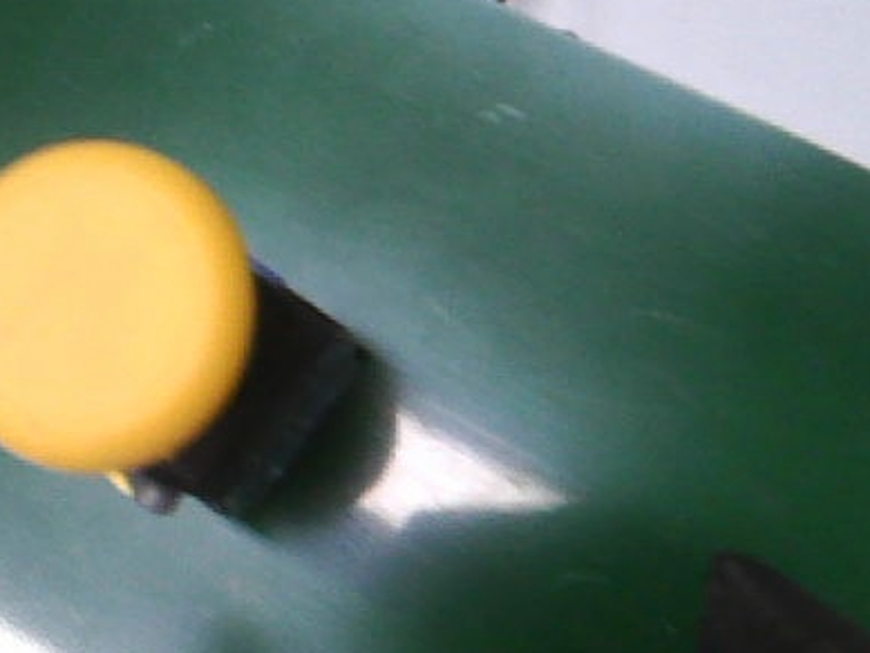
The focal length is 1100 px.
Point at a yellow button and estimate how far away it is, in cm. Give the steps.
Location: (95, 289)
Endpoints: (93, 142), (93, 470)
Apparent size = 470 - 142 = 328 px
True size: about 3.8 cm
Distance = focal length * true size / apparent size = 1100 * 3.8 / 328 = 12.7 cm
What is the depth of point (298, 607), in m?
0.190
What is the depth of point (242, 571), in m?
0.193
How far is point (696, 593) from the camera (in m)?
0.180
